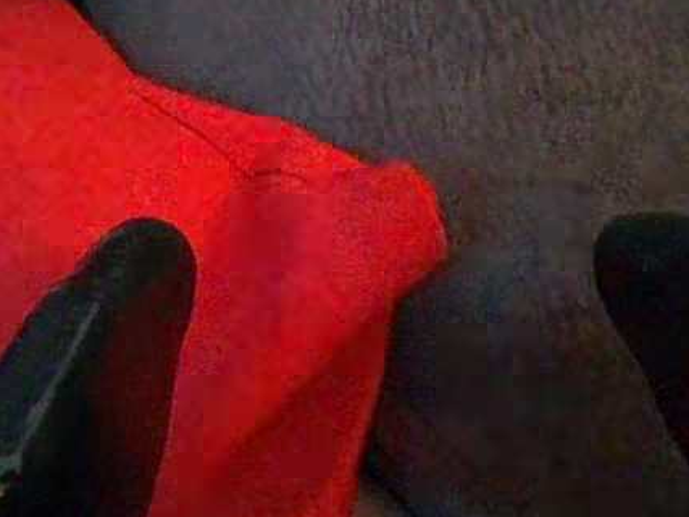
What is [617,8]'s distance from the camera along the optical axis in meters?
0.133

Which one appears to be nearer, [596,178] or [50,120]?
[596,178]

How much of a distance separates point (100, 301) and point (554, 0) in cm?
11.7

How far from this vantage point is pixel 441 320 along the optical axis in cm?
13.8

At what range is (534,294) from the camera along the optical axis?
0.125 metres

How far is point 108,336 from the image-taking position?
0.068m

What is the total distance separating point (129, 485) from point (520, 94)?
0.106m

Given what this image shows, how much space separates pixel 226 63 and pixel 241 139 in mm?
36

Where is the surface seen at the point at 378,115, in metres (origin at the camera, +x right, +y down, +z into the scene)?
(0.008, -0.034, 0.152)

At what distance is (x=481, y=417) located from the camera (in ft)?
0.448

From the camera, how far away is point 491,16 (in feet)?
0.479

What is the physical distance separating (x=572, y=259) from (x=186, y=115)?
0.103 m

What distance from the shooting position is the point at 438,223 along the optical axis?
129 millimetres

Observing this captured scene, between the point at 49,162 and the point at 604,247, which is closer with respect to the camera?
the point at 604,247

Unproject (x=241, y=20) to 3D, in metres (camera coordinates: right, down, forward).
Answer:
(-0.030, -0.070, 0.187)

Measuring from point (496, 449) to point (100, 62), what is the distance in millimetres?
168

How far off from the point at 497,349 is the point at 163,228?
0.232ft

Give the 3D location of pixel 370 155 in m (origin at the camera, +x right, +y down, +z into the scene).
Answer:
(0.006, -0.024, 0.151)

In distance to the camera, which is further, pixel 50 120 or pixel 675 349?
pixel 50 120

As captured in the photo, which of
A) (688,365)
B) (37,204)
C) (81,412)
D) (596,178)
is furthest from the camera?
(37,204)

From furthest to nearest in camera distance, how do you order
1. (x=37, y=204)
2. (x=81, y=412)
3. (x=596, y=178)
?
(x=37, y=204), (x=596, y=178), (x=81, y=412)

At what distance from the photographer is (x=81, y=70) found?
0.596 ft

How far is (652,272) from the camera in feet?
0.291
